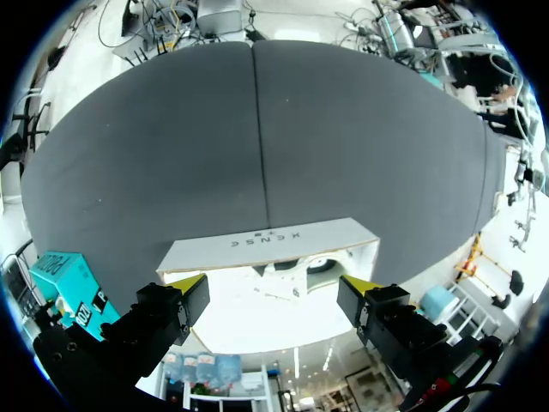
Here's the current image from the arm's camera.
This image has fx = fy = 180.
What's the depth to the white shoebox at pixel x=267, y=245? 29.2 cm.
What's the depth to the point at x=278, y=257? 26.0 cm.
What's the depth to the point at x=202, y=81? 23.8 cm.
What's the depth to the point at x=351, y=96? 28.2 cm.
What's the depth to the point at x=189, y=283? 9.1 cm.
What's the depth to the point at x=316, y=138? 30.2 cm.
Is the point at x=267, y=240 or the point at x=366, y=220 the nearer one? The point at x=267, y=240.
